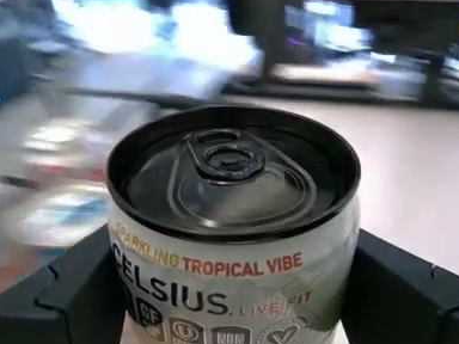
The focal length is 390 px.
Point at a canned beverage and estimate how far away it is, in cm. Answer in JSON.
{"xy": [231, 250], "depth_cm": 6.6}
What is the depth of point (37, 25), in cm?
369.7
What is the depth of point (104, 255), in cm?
8.1
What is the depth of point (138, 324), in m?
0.087
